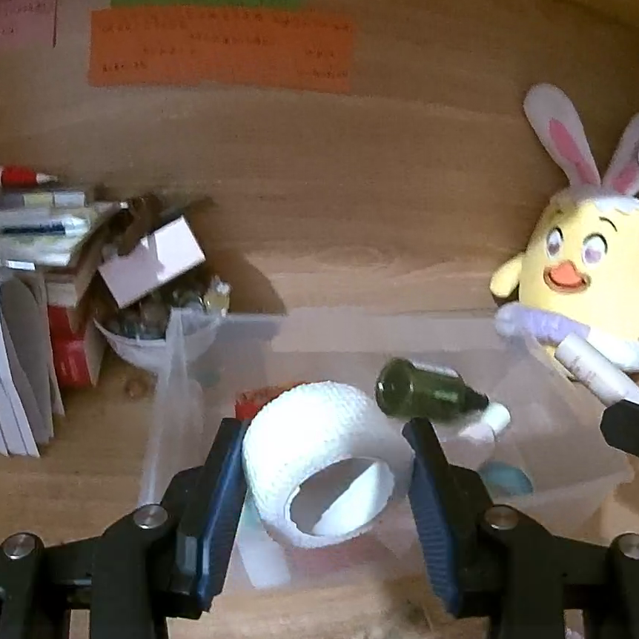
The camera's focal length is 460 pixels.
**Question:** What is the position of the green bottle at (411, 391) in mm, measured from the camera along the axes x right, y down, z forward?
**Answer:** (56, 49, 298)

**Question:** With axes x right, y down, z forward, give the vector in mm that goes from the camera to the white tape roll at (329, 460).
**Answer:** (0, 32, 98)

